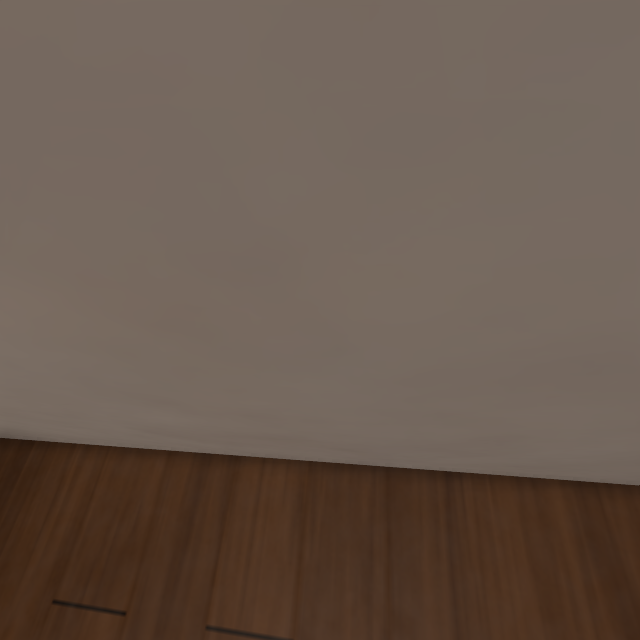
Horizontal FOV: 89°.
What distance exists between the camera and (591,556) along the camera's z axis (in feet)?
2.02

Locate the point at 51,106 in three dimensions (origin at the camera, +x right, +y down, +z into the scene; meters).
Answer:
(-0.054, -0.043, 0.065)

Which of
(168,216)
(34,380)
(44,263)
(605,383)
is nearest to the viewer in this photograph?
(168,216)

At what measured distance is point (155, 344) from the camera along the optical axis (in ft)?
0.58

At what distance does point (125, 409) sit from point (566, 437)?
45.3 centimetres

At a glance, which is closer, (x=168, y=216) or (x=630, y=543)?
(x=168, y=216)

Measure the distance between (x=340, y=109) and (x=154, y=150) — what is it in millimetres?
42

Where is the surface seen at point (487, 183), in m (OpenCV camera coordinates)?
(0.038, -0.031, 0.073)

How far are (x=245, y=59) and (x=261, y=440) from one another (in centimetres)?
51.2

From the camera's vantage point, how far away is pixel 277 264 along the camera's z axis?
10.5cm

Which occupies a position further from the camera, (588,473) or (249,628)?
(249,628)

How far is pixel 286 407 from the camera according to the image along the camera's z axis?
0.29 m

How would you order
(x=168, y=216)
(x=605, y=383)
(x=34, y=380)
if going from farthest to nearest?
(x=34, y=380)
(x=605, y=383)
(x=168, y=216)

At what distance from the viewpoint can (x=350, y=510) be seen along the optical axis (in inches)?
27.88

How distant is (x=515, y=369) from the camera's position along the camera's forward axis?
16.8 centimetres

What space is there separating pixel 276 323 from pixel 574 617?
837 mm

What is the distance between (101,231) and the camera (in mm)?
98

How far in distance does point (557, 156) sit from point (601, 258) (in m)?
0.04

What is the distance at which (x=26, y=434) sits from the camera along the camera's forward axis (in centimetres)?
74.9

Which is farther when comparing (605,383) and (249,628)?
(249,628)

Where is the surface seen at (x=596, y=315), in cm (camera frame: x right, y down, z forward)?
(10.0, -0.2, 11.7)

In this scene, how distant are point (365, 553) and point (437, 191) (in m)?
0.79

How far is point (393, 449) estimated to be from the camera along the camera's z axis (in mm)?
475
